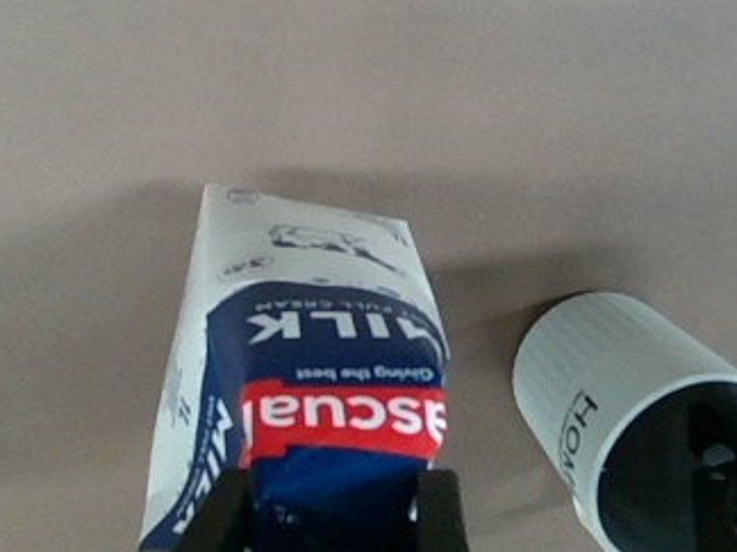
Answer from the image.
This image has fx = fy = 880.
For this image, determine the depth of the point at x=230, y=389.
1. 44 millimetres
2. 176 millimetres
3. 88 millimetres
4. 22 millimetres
2
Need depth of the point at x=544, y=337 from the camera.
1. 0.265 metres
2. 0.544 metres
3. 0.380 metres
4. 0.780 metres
3
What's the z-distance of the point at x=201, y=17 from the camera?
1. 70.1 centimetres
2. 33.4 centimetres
2
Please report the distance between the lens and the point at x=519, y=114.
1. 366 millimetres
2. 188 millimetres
1
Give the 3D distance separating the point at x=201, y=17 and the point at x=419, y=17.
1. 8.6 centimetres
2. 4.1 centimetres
1
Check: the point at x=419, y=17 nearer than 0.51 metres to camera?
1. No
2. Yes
2
